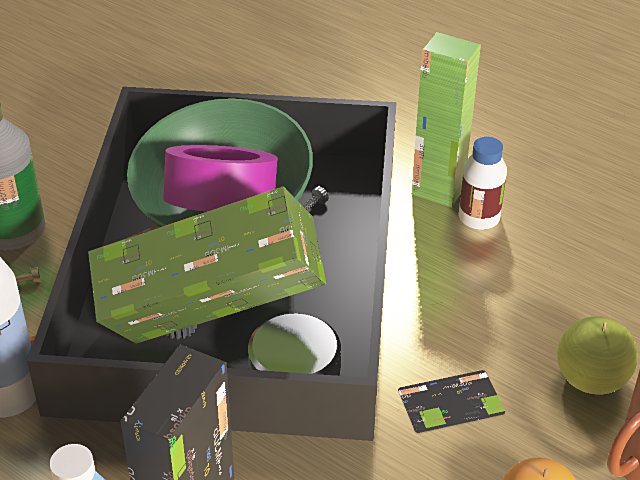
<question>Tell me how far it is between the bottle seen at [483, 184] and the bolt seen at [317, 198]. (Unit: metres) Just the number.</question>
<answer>0.18</answer>
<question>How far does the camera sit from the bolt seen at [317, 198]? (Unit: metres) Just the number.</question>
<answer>1.29</answer>
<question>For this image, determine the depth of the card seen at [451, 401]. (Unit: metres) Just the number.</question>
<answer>1.11</answer>
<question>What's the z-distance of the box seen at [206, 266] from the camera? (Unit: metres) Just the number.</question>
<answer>1.07</answer>
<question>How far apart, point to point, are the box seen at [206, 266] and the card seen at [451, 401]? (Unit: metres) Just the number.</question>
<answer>0.25</answer>
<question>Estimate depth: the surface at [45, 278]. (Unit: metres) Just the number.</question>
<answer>1.23</answer>
